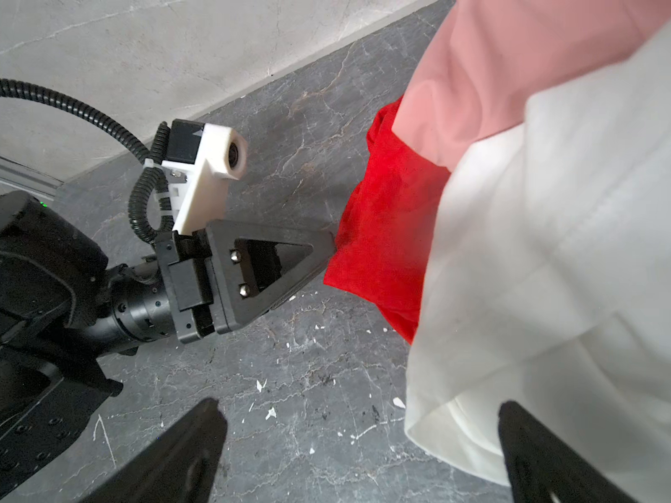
would the red cloth at pixel (384, 238) travel farther from the camera or closer to it on its way to the pink garment at pixel (507, 47)?
closer
gripper left or right of the red cloth at pixel (384, 238)?
left
With the gripper held fixed, is a leftward move what the white fabric garment at pixel (602, 292) needs to line up with it?
yes
The pink garment at pixel (507, 47) stays where it is. Does the red cloth at pixel (384, 238) need to be moved left or right to reach it?
right
hey, quick one: if someone slid the pink garment at pixel (507, 47) over to the white fabric garment at pixel (602, 292), would it be getting closer to the camera or farther from it?
closer
Approaching the white fabric garment at pixel (602, 292): gripper up or down in frame?
up
